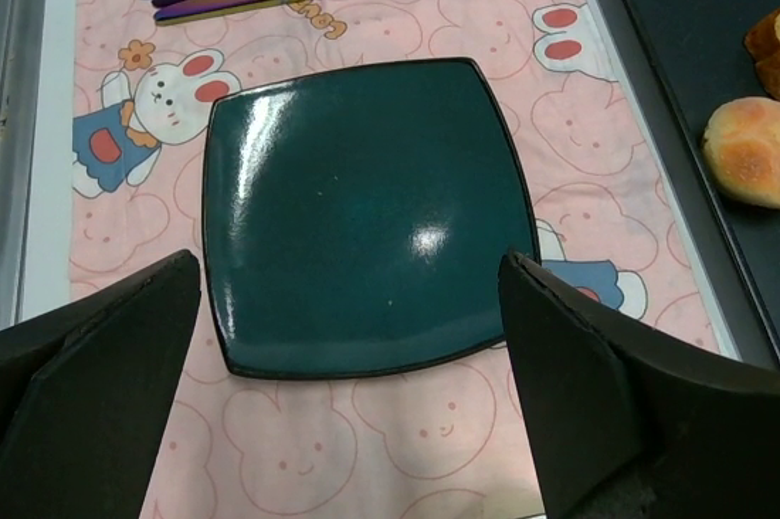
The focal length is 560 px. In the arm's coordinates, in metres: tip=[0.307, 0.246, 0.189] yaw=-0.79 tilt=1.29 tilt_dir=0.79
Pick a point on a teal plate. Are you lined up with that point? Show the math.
Teal plate: pixel (343, 209)
Going straight down, the gripper lands at: (373, 351)
Offset right in the image ~ -0.017 m
Offset up in the image ~ 0.081 m
Image right, in the arm's axes = (cos(yaw), sin(yaw)) = (cos(-0.79), sin(-0.79)) = (0.704, -0.710)
Image up, in the arm's axes = (-sin(yaw), cos(yaw)) = (0.710, 0.704)
Move = offset right * image right + offset up * image up = -0.017 * (0.704, -0.710) + 0.081 * (0.710, 0.704) = (0.046, 0.069) m
Goal = tip + move = (0.307, 0.246) + (0.046, 0.069) = (0.353, 0.315) m
Length of the move = sqrt(0.046**2 + 0.069**2) = 0.083 m
Lined up (within 0.02 m)? 0.083 >= 0.02, so no
